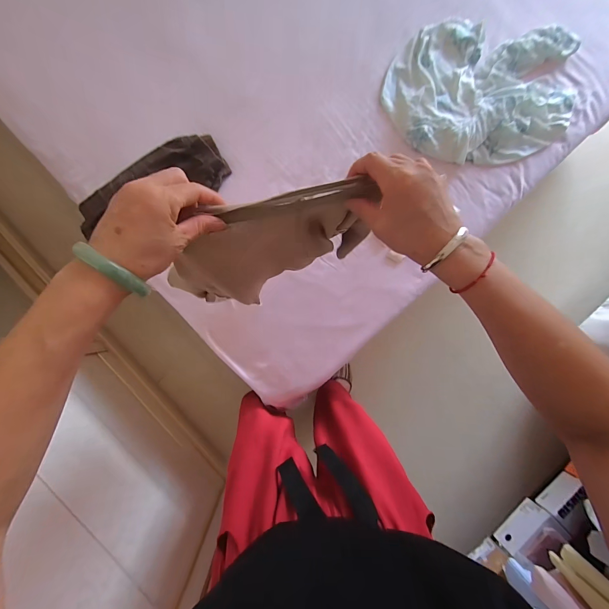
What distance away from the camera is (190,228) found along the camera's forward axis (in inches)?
11.39

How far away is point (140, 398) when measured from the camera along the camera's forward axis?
3.705ft

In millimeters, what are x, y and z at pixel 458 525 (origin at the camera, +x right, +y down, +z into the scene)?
(612, 878, 1186)

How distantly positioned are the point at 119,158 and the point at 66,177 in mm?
153

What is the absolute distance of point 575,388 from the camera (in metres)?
0.262

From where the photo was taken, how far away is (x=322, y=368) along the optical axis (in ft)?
2.730

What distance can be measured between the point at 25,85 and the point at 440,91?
111.5cm

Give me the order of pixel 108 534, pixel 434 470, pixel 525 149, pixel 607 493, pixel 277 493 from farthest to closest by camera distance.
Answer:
1. pixel 434 470
2. pixel 525 149
3. pixel 108 534
4. pixel 277 493
5. pixel 607 493

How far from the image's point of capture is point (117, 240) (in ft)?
0.789

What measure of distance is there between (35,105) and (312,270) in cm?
84.2

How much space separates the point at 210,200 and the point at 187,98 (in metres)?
0.786

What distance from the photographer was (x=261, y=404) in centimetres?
86.3

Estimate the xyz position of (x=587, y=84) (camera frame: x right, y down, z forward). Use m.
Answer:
(0.843, -0.655, 0.888)

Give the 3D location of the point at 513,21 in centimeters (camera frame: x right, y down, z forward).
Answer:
(63.0, -85.4, 90.0)

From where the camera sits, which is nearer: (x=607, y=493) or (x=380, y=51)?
(x=607, y=493)

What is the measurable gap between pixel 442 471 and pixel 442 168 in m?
1.195

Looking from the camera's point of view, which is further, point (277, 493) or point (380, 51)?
point (380, 51)

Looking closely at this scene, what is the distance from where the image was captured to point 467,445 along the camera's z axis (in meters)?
1.226

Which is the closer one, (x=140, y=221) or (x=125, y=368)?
(x=140, y=221)

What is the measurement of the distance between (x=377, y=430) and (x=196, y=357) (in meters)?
0.925

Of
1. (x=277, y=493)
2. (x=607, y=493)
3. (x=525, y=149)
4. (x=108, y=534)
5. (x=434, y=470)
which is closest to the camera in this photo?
(x=607, y=493)

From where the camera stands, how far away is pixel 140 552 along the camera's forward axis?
0.661 metres

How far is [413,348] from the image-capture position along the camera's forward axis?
1.384 metres
